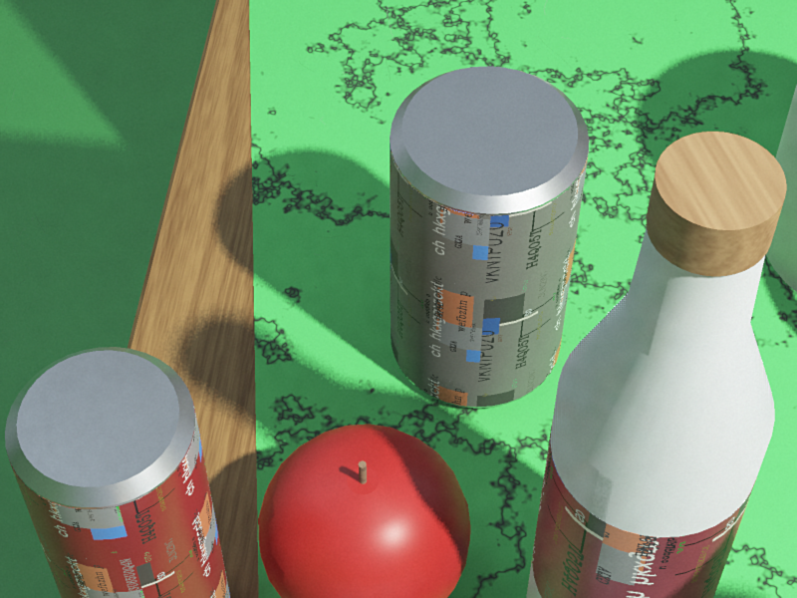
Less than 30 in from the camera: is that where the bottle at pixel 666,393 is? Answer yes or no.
Yes.
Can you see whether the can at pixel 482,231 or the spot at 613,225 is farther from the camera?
The spot at 613,225.
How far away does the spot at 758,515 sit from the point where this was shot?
About 22.5 in.
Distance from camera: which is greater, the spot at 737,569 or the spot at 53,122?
The spot at 53,122.
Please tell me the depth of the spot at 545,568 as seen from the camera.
About 19.5 in.
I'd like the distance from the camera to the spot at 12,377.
About 52.6 in.
